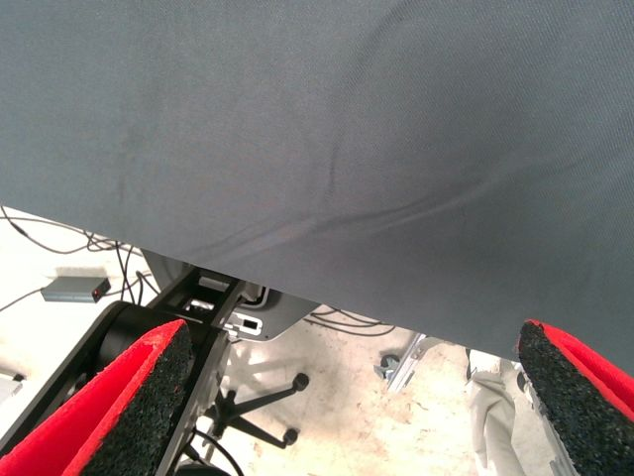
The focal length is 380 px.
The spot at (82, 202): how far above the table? It's 0.0cm up.
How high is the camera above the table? The camera is at 19.8cm.
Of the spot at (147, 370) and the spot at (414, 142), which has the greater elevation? It's the spot at (147, 370).
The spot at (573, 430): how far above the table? Its height is 14.6cm.
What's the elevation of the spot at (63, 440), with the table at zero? Its height is 16.5cm.
